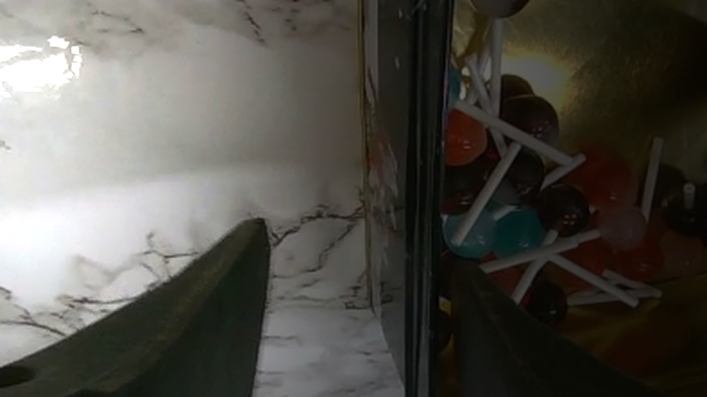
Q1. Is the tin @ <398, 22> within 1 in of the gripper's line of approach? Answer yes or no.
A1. no

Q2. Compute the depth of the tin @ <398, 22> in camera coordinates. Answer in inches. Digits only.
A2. 4.8

